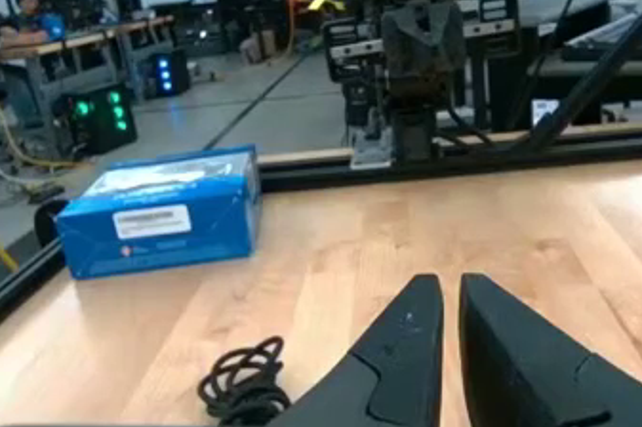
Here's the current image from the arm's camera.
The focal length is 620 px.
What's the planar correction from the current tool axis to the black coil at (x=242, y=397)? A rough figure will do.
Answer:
9 centimetres to the left, 16 centimetres down
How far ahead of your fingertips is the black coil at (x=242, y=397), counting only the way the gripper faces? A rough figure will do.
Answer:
18 centimetres
